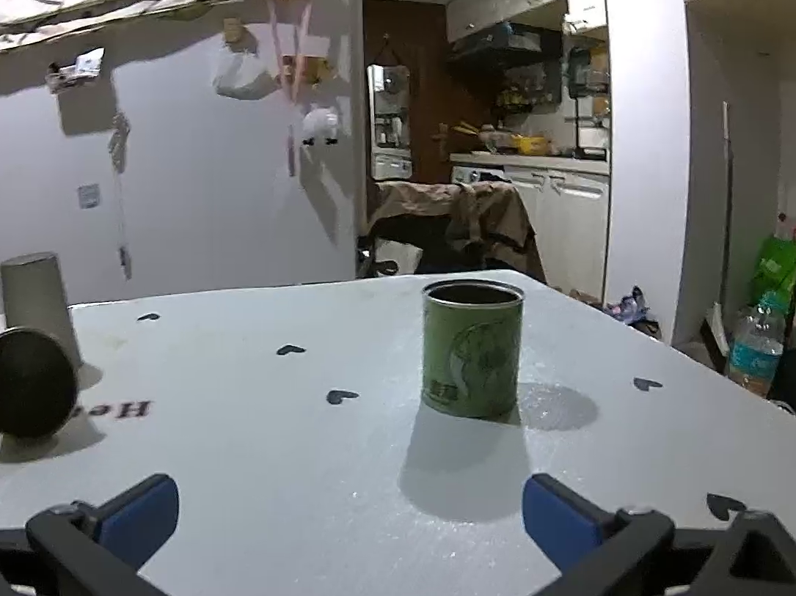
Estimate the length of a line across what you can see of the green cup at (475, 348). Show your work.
Real span: about 6.9 cm
Endpoints: (423, 347), (519, 349)
Span in pixels = sqrt((519 - 423)^2 + (349 - 347)^2) = 96 px
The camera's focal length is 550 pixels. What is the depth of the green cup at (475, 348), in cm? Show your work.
Depth = focal length * real span / span in pixels = 550 * 6.9 / 96 = 39.5 cm
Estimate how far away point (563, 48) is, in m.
2.647
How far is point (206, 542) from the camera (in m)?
0.262
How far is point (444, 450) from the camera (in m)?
0.344
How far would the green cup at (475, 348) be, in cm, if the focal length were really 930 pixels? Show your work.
Depth = focal length * real span / span in pixels = 930 * 6.9 / 96 = 66.8 cm
